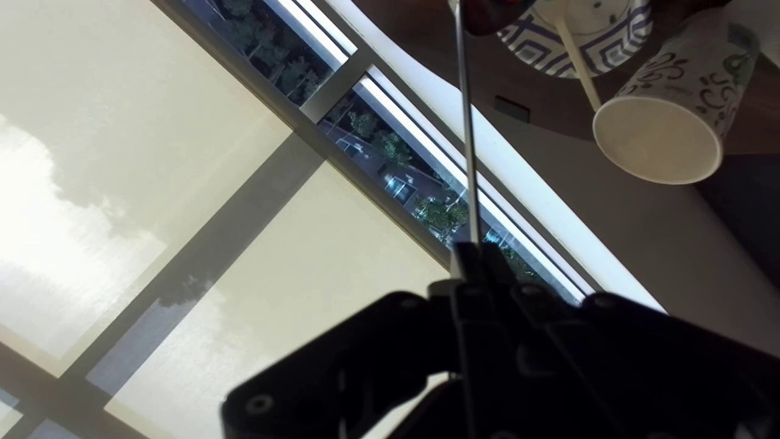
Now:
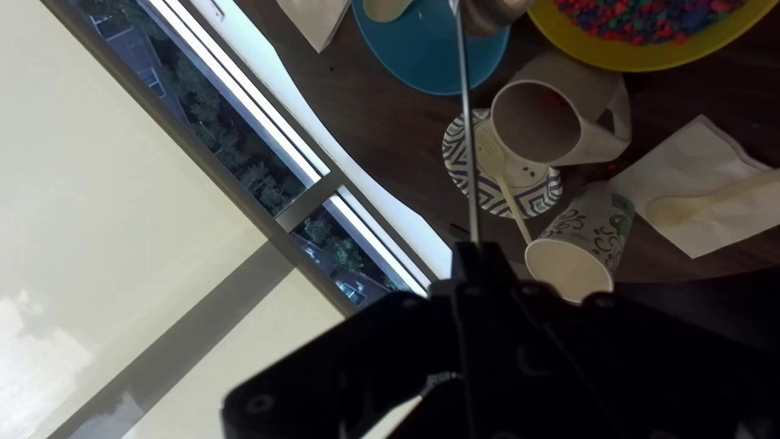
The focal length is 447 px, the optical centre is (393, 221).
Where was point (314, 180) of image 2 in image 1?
[341, 62]
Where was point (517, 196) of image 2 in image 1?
[583, 47]
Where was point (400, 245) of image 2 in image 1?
[442, 130]
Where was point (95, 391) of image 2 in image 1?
[139, 292]
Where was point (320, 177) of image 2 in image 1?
[347, 57]
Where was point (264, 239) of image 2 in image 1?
[289, 130]
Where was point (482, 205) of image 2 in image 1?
[536, 64]
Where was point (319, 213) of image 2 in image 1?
[350, 99]
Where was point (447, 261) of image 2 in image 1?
[495, 146]
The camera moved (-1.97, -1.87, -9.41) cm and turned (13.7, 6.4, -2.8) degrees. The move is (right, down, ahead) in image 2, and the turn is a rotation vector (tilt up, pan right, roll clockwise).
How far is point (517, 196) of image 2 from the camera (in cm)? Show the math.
Match in image 1: (583, 47)
Lens distortion: small
Without the rotation = (583, 47) rotated by (-13.7, -6.4, 2.8) degrees = (522, 173)
Disparity in y = 173 - 196 = -23 px
Pixels from centre = 173 - 221 = -48 px
Depth = (focal length * move down - pixels from centre * move ahead) / disparity = (447 * (-1.87) - (-48) * (-9.41)) / (-23) = (-835.89 - 451.68) / (-23) = -1287.57 / (-23) = 56.0 cm
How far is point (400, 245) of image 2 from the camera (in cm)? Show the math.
Match in image 1: (442, 130)
Lens distortion: small
Without the rotation = (442, 130) rotated by (-13.7, -6.4, 2.8) degrees = (393, 240)
Disparity in x = 393 - 400 = -7 px, too small to triangulate
Depth by eye ≈ 119.9 cm
